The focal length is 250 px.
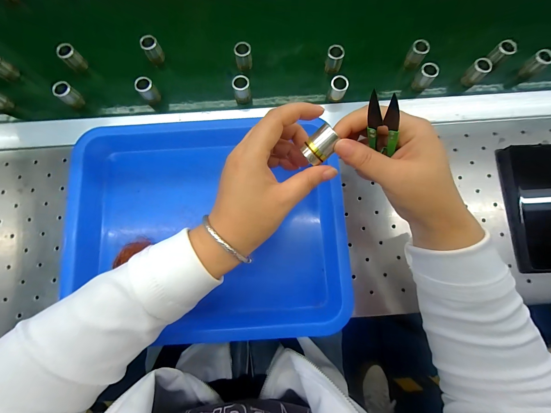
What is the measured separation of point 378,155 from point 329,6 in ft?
1.38

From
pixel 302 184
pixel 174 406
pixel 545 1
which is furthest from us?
pixel 545 1

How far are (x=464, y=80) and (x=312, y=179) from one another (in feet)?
1.08

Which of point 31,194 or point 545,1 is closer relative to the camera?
point 31,194

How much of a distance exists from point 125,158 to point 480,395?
474mm

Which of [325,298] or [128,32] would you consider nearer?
[325,298]

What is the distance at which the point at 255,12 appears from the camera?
1.501ft

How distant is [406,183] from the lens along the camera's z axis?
0.607ft

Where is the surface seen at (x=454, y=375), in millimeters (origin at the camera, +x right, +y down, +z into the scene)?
(181, 172, 250)

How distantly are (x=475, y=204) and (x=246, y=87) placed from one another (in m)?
0.34

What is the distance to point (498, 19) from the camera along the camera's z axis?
0.48m

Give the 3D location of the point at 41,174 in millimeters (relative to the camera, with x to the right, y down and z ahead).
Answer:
(-315, -43, 333)

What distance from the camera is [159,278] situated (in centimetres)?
18.5

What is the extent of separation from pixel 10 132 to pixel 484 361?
0.63 metres

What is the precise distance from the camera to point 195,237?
19.8cm

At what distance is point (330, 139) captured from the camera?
195mm

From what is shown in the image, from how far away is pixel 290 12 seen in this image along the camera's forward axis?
46.1 centimetres

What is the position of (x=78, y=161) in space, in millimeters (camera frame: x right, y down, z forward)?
(-241, -55, 303)

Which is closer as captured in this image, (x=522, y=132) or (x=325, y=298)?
(x=325, y=298)

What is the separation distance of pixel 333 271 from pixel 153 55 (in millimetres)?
387

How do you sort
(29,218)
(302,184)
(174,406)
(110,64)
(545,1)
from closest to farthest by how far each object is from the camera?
(302,184), (174,406), (29,218), (110,64), (545,1)

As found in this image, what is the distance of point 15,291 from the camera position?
1.008ft

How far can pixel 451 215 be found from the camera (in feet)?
0.64
